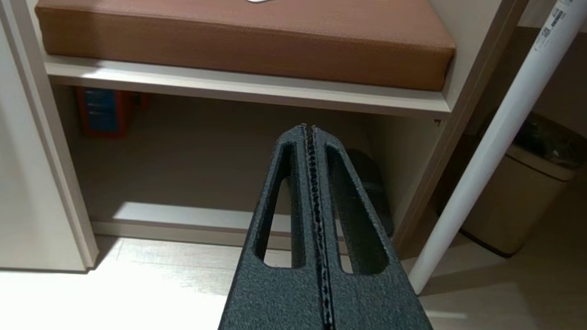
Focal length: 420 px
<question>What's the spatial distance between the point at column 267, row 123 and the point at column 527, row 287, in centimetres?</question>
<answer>73.6 cm</answer>
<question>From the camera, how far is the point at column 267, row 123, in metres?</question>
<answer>1.176 m</answer>
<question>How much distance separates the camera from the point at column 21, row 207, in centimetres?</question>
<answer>71.3 cm</answer>
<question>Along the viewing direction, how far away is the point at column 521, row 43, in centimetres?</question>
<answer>66.8 cm</answer>
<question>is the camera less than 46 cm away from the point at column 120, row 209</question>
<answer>No</answer>
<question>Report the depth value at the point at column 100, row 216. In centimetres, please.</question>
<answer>89.6 cm</answer>
